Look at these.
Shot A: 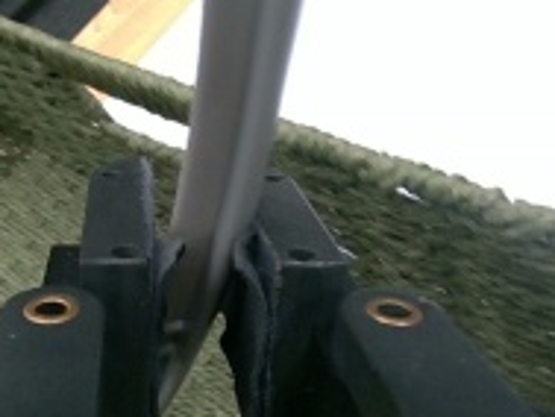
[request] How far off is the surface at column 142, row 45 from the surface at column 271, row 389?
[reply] ~37.8cm
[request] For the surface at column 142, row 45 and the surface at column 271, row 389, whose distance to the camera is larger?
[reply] The surface at column 142, row 45 sits farther back.
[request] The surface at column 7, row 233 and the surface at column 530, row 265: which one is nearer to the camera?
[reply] The surface at column 530, row 265 sits closer.
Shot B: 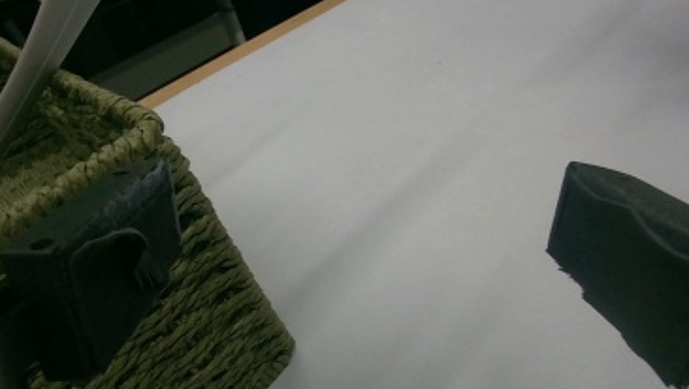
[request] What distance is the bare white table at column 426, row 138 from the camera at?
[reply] Its depth is about 28.9cm.
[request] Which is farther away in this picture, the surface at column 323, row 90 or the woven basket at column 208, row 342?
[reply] The surface at column 323, row 90.
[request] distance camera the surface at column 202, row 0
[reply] Somewhere near 186.5cm.
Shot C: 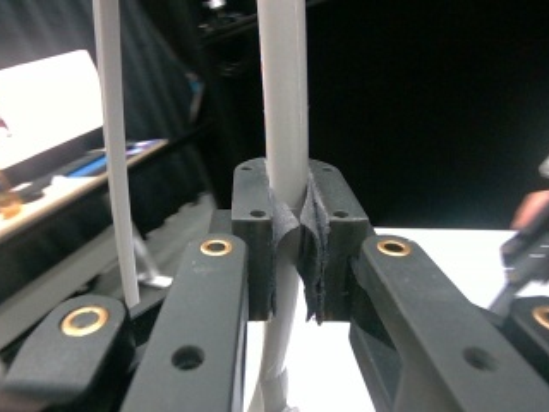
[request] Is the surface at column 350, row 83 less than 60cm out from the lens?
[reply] No.
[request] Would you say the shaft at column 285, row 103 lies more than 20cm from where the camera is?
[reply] No.
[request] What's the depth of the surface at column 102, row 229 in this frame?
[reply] About 202.3cm.
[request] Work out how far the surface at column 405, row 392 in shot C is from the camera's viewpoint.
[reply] The depth is 6.2cm.
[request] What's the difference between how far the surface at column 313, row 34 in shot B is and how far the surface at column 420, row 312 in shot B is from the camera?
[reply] 30.4cm more distance.
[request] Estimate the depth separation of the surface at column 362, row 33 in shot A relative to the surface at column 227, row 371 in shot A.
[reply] Estimated 9.7cm.
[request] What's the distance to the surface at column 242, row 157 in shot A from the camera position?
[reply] 8.9cm, roughly.
